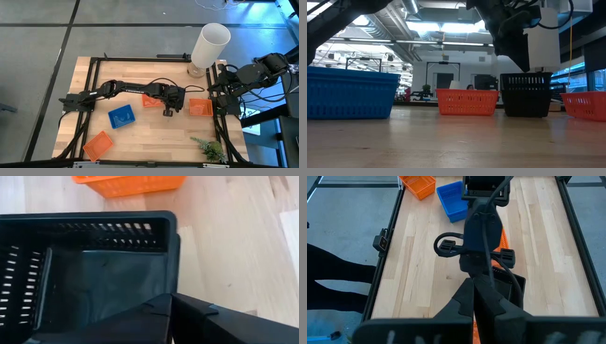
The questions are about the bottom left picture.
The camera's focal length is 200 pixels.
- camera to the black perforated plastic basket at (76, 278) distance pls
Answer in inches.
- 9.4 in
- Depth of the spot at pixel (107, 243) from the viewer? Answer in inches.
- 8.8 in
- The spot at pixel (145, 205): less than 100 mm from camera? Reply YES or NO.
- NO
